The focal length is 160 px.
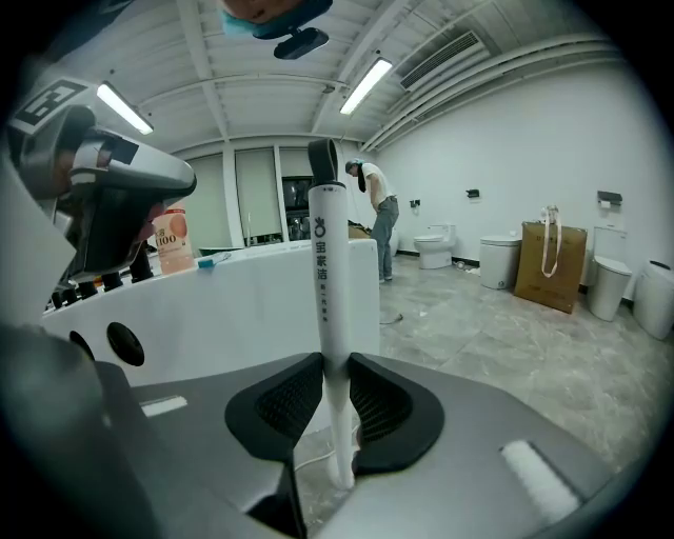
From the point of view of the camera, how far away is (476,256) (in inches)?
67.77

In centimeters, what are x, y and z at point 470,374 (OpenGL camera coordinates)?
(51.8, -39.9, -45.1)

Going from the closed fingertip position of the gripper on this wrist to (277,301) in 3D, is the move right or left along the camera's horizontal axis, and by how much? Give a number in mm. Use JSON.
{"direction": "left", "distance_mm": 96}

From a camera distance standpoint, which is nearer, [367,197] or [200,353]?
[200,353]

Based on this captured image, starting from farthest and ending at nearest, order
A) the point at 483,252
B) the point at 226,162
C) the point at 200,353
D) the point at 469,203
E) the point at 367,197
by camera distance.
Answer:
the point at 367,197, the point at 226,162, the point at 469,203, the point at 483,252, the point at 200,353

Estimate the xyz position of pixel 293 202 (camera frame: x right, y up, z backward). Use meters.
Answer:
(-0.878, 1.368, -2.867)

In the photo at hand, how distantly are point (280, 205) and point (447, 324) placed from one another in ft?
9.710

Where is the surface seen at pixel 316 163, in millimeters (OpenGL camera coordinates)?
(-13, 64, -81)

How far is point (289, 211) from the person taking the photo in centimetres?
286.6

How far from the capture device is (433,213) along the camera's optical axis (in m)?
2.210

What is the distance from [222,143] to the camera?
195.8cm

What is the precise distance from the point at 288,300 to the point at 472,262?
245.7 cm

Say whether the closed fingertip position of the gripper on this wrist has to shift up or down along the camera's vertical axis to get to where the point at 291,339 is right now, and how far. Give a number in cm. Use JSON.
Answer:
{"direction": "down", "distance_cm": 7.2}

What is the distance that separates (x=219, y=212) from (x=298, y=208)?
147.6 centimetres

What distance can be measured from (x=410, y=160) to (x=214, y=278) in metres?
3.208

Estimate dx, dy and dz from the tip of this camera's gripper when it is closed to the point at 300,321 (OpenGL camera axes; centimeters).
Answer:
(-6.2, -3.6, -17.3)

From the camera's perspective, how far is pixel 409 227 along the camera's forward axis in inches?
107.69

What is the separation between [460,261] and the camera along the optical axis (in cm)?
185.2

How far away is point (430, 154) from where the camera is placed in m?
1.916

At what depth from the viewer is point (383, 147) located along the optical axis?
271.9 centimetres

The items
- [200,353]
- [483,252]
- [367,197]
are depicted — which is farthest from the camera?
[367,197]

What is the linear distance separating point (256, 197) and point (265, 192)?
200 mm

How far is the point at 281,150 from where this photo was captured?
2507mm

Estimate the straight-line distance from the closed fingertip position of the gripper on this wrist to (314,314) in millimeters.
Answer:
186

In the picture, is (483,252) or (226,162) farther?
(226,162)

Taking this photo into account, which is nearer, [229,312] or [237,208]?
[229,312]

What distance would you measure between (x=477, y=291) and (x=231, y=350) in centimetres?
163.0
